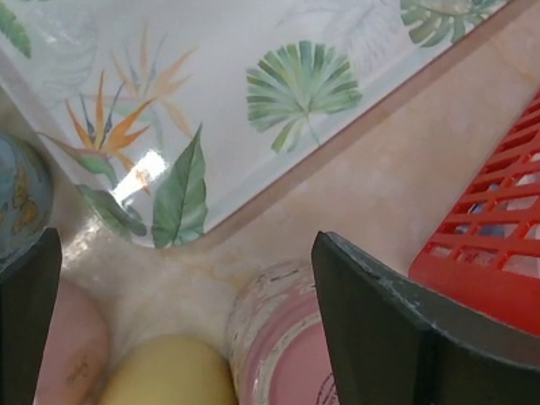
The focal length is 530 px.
Answer: to be horizontally centred in the photo, the pink mug near (75, 358) moves right.
The gripper lines up with the leaf-patterned tray near (210, 4) by moving to the right.
For the leaf-patterned tray near (210, 4) versus the pink mug near (75, 358) in the camera frame, the vertical direction is up.
